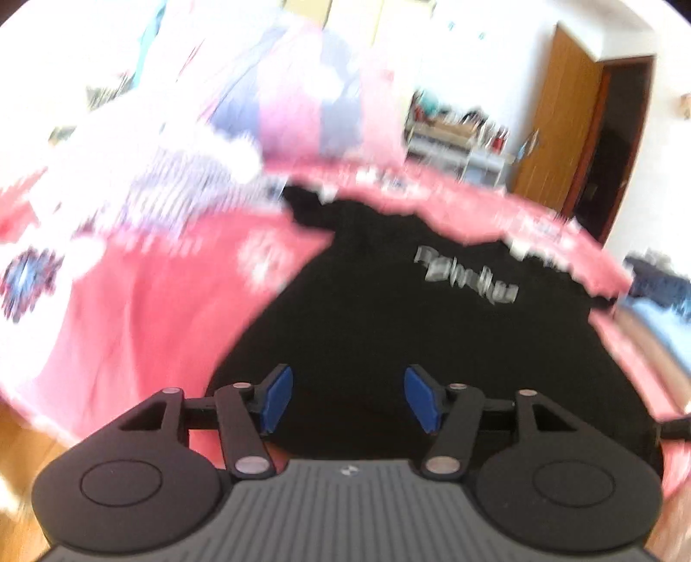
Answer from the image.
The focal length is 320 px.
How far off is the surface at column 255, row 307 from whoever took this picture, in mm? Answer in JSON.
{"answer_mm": 289}

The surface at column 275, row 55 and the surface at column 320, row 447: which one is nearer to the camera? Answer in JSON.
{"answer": "surface at column 320, row 447"}

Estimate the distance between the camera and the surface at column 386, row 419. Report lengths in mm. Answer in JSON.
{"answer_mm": 216}

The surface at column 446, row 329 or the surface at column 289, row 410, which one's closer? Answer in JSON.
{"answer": "surface at column 289, row 410"}

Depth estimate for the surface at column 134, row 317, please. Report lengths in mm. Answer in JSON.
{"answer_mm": 234}

